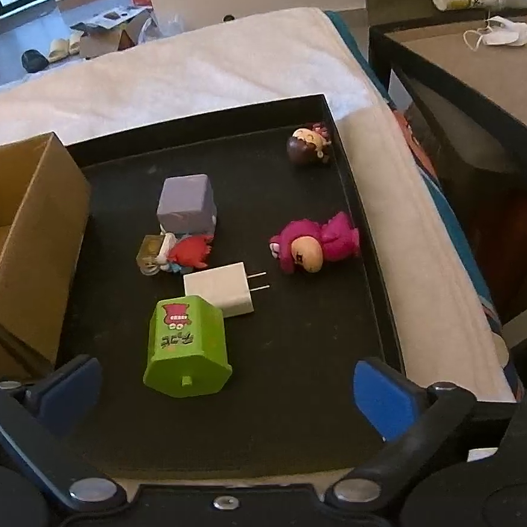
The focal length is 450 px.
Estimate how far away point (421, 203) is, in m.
0.349
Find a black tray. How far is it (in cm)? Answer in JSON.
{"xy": [285, 414], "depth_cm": 27.2}
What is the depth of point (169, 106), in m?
0.545
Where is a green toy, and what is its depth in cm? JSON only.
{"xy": [185, 349], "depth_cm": 26.2}
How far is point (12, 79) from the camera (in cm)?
193.2
